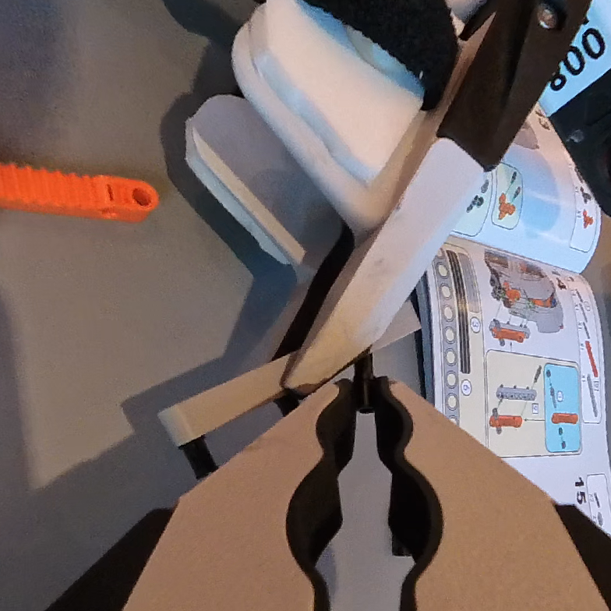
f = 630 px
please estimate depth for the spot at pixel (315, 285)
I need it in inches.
Its depth is about 6.5 in.
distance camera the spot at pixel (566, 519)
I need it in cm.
I'd estimate 8.5 cm.
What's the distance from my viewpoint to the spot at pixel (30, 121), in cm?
I'd say 17.4 cm.
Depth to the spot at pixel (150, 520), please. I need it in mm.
About 92 mm.
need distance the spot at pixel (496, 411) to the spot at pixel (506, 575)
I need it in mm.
I'd say 169 mm.
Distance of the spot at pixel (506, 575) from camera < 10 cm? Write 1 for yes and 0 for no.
1
